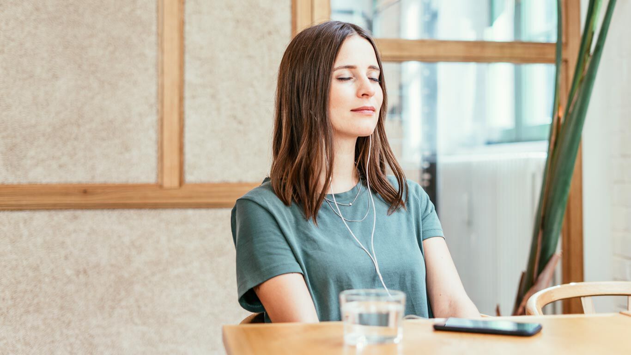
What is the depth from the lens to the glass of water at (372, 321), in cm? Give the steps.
Opposite edges: (341, 316), (404, 316)
True size across the line of sight ~ 8.3 cm
Size in the image = 404 - 341 = 63 px
Focal length ~ 580 px
Depth = focal length * true size / size in the image = 580 * 8.3 / 63 = 76.4 cm
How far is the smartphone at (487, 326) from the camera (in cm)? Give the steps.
Opposite edges: (434, 323), (541, 330)
True size across the line of sight ~ 15.9 cm
Size in the image = sqrt((541 - 434)**2 + (330 - 323)**2) = 107 px
Depth = focal length * true size / size in the image = 580 * 15.9 / 107 = 86.2 cm
